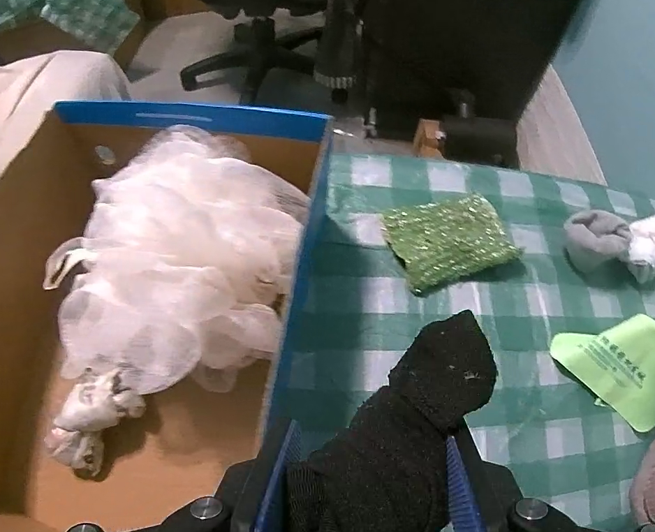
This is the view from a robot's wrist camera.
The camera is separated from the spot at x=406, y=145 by 53.4 in.
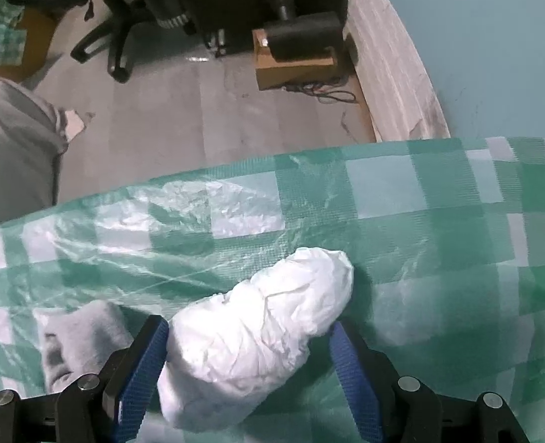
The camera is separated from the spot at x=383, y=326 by 5.2 in.
